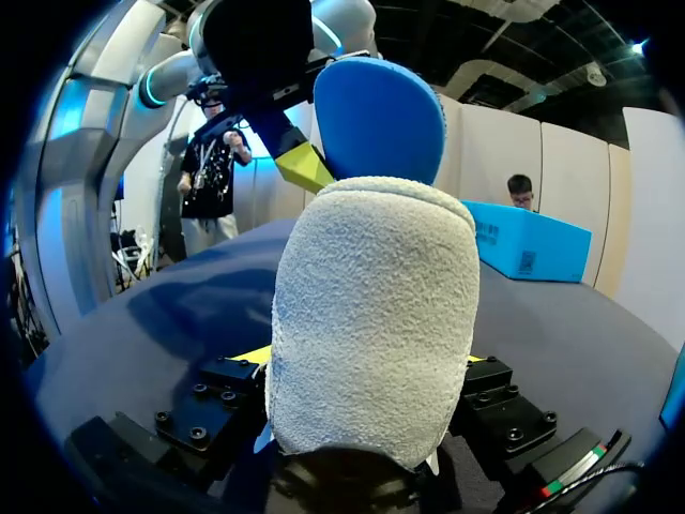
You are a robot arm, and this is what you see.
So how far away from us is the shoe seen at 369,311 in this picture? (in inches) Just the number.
2.1
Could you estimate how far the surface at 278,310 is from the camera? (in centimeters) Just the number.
6.3
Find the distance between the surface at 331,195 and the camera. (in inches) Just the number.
2.5
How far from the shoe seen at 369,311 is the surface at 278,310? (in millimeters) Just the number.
28
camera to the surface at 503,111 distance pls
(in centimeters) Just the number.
134.7
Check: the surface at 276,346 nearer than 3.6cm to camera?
No.
